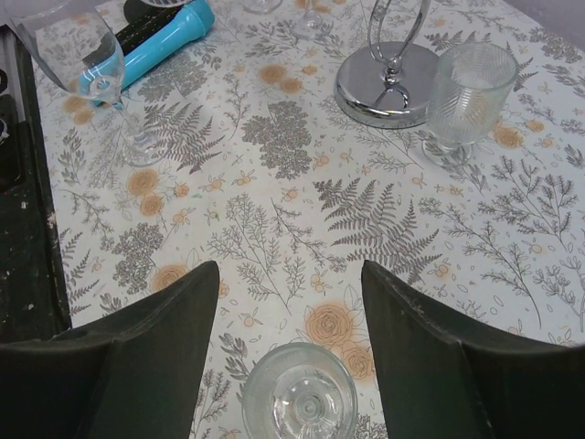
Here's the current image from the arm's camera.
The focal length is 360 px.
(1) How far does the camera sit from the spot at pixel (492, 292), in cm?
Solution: 33.2 cm
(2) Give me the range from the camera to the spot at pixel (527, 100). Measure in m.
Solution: 0.438 m
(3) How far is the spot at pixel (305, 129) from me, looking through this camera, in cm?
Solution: 45.7 cm
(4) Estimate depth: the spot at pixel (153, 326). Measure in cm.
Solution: 8.2 cm
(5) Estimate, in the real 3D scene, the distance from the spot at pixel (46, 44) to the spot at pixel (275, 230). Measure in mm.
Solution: 272 mm
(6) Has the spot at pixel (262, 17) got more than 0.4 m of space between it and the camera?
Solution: Yes
